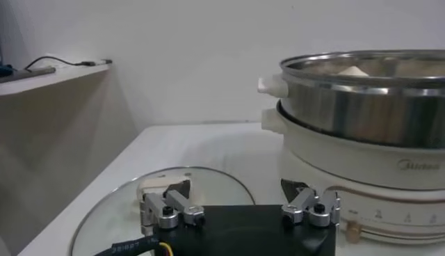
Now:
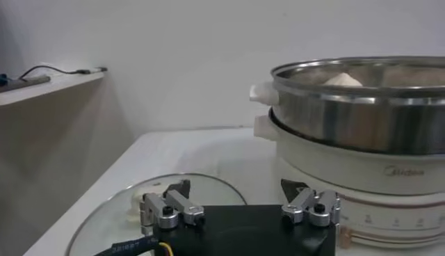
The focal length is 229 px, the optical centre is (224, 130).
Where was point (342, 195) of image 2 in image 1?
[351, 189]
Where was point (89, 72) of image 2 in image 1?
[94, 64]
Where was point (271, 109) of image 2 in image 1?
[279, 102]
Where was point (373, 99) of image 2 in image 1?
[386, 90]
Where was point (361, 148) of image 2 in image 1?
[374, 141]
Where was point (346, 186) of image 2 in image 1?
[357, 179]
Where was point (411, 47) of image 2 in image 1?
[422, 42]
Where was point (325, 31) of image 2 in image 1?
[333, 25]
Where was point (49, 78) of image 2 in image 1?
[54, 69]
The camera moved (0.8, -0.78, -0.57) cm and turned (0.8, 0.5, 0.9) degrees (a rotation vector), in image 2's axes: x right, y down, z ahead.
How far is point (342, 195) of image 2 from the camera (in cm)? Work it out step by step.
Match in image 1: (351, 189)
Lens distortion: small
Without the rotation = (351, 189) rotated by (-0.8, -0.5, -0.9) degrees = (350, 190)
Shift in x = 350 - 342 = 8 px, too small to triangulate
Depth ~ 29.1 cm
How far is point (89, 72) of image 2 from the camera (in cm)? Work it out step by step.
Match in image 1: (94, 64)
Lens distortion: small
Without the rotation = (94, 64) rotated by (-0.8, -0.5, -0.9) degrees = (91, 69)
Shift in y = 69 - 72 = -3 px, too small to triangulate
Depth ~ 66.2 cm
